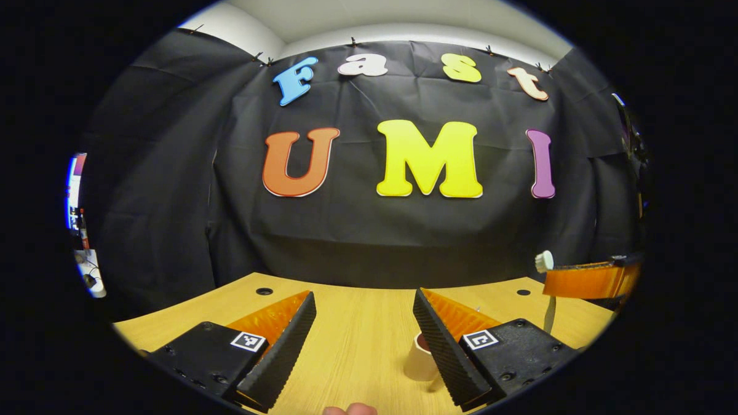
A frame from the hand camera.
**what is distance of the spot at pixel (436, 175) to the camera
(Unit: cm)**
about 57.6 cm

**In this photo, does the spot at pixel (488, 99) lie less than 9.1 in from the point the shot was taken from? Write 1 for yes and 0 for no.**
0

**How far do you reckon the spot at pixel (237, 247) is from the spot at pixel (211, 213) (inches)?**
about 7.0 in

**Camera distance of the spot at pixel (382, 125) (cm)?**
about 59.8 cm

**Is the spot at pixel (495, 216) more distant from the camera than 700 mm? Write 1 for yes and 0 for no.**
0

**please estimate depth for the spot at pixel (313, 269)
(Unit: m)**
about 0.577 m

